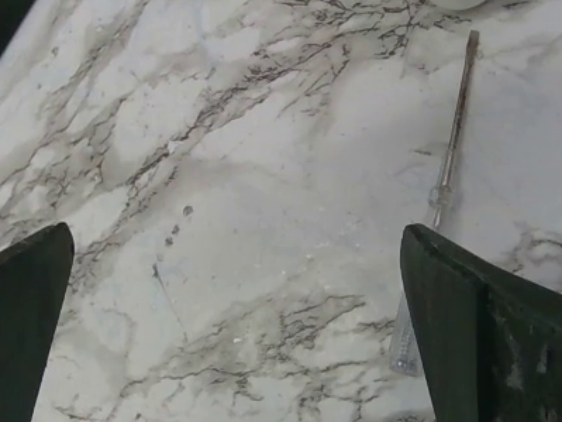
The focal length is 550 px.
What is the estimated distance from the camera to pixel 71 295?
1.011ft

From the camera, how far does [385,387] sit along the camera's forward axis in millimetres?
219

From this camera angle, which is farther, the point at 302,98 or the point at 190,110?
the point at 190,110

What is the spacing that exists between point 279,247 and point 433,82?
0.318 ft

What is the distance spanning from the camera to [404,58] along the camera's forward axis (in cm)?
23.6

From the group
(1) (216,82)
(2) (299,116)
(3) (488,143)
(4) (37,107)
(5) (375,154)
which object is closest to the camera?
(3) (488,143)

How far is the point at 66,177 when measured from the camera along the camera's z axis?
327mm

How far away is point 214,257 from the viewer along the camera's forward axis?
0.27 meters

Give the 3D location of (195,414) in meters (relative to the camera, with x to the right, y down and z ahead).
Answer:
(-0.039, 0.092, 0.258)

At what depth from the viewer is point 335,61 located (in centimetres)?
25.2

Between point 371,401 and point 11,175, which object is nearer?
point 371,401

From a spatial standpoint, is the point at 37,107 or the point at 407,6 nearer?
the point at 407,6

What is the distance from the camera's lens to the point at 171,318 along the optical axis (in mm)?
273

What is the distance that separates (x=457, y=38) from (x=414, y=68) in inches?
0.81

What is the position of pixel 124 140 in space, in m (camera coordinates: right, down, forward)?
(-0.089, -0.040, 0.309)

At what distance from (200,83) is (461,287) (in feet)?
0.70

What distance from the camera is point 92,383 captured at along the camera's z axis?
290 millimetres

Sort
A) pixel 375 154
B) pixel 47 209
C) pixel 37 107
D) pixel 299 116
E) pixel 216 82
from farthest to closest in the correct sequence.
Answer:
1. pixel 37 107
2. pixel 47 209
3. pixel 216 82
4. pixel 299 116
5. pixel 375 154

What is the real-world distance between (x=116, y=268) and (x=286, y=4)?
16.4 cm

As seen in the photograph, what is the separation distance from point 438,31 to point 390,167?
6.1cm

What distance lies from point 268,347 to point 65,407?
12.8cm

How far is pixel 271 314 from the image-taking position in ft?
0.81

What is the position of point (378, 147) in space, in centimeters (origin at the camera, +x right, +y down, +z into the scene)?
(4.1, -2.7, 23.6)
